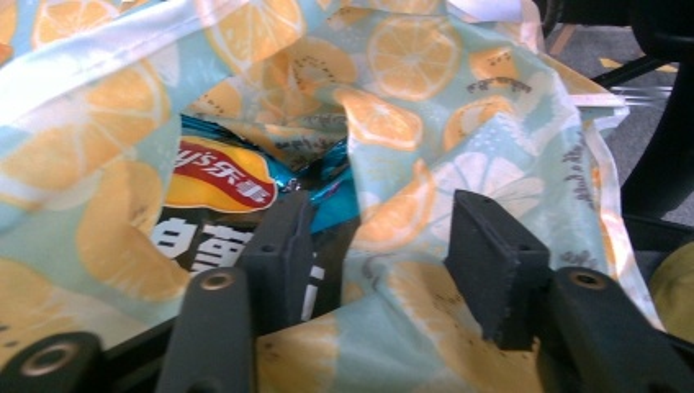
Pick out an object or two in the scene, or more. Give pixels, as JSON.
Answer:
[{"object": "glossy foil snack packet", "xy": [220, 176]}]

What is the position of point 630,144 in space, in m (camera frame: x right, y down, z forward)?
(0.897, -0.165, 1.115)

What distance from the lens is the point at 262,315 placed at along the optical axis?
73 mm

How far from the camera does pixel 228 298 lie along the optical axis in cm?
6.1

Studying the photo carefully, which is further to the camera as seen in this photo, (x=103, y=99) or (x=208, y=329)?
(x=103, y=99)

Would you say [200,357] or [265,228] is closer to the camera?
[200,357]

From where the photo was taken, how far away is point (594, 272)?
0.068 m

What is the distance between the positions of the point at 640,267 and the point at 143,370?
35.9 centimetres

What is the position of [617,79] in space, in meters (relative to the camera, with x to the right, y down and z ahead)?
(0.887, -0.385, 1.154)

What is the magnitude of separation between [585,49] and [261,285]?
168.3 cm

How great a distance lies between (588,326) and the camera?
0.054m

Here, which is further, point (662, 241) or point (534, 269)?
point (662, 241)

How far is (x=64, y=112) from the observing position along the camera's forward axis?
76mm

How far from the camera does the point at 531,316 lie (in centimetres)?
7.2

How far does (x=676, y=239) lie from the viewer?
34.4cm

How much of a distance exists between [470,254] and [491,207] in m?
0.014

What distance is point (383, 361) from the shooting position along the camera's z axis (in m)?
0.075
